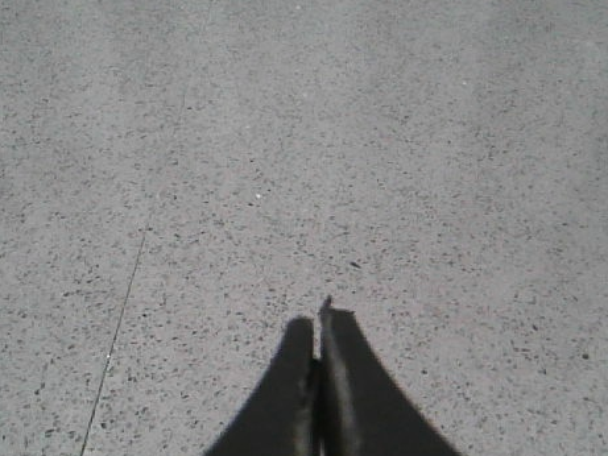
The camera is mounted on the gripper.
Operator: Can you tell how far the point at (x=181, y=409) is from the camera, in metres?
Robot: 0.307 metres
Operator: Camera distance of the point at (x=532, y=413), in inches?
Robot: 12.2 inches
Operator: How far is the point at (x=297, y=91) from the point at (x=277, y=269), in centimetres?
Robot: 18.2 centimetres
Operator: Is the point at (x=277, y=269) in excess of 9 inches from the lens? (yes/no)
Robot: Yes
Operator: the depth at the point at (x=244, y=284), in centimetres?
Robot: 36.0 centimetres
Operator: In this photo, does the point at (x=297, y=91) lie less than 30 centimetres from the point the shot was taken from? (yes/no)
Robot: No
